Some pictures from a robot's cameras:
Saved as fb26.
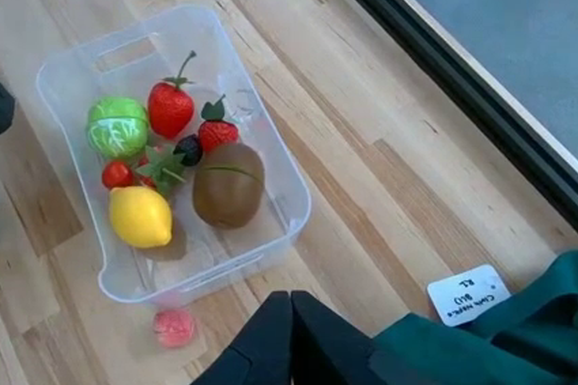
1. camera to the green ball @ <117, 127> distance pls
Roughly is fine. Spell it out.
Fourteen inches.
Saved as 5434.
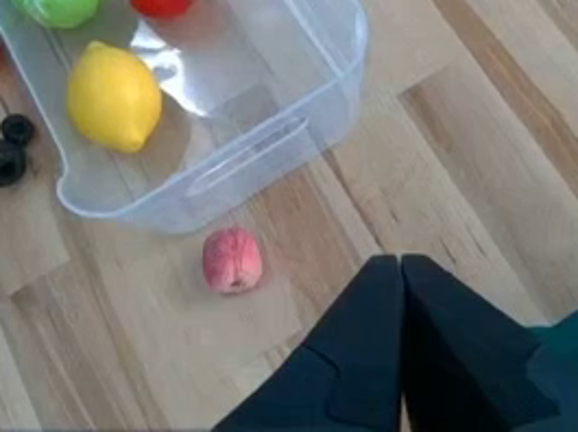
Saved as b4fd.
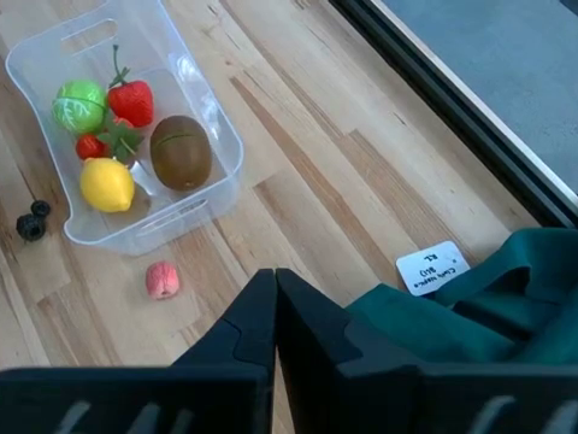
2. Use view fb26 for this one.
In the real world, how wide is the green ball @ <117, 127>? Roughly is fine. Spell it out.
Two inches.
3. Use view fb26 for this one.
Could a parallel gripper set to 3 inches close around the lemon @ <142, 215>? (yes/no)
Yes.
